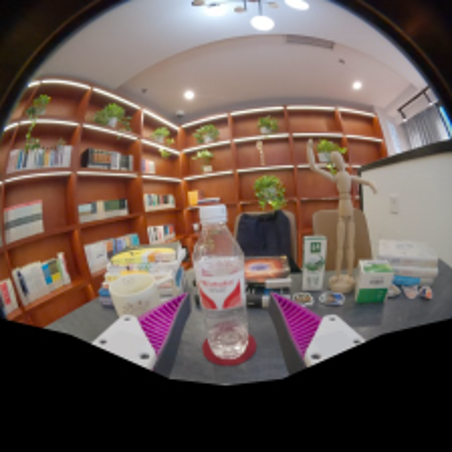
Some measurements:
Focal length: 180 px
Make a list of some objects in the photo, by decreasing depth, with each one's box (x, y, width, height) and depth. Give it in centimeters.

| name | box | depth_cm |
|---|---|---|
| green potted plant | [192, 149, 22, 23] | 227.2 |
| green potted plant | [194, 125, 26, 18] | 219.4 |
| green potted plant | [254, 176, 33, 34] | 206.1 |
| green potted plant | [258, 115, 20, 20] | 198.9 |
| green potted plant | [151, 127, 19, 16] | 198.7 |
| green potted plant | [95, 103, 36, 28] | 117.9 |
| beige chair | [313, 208, 60, 62] | 90.7 |
| book | [244, 256, 47, 29] | 44.6 |
| green and white box | [303, 236, 24, 55] | 36.6 |
| wooden mannequin figure | [307, 139, 70, 154] | 34.1 |
| red round coaster | [202, 335, 54, 30] | 23.7 |
| clear plastic bottle | [194, 204, 54, 155] | 18.0 |

